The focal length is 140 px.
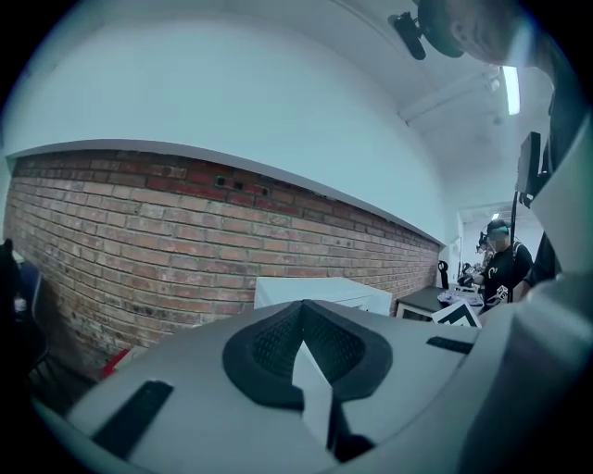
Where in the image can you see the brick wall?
[139, 232]

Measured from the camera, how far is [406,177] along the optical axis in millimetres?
1005

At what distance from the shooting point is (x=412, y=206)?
1.023m

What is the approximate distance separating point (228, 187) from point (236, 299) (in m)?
0.486

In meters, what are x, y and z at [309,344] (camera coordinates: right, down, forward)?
(0.009, 0.087, 0.094)

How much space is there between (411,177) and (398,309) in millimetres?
1290

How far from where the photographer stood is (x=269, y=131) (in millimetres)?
488

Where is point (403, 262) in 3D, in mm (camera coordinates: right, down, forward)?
(1010, 262, 1158)

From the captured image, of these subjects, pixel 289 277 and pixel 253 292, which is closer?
pixel 253 292

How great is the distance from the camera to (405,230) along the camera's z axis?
1.191 m

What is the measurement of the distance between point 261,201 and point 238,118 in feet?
1.180

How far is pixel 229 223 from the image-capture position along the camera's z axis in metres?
0.549

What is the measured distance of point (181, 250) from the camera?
1.512 ft

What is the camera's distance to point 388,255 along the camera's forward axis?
1032 mm

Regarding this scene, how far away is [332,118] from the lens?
0.644m

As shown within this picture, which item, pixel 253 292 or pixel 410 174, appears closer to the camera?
pixel 253 292

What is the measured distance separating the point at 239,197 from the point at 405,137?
1.773 metres
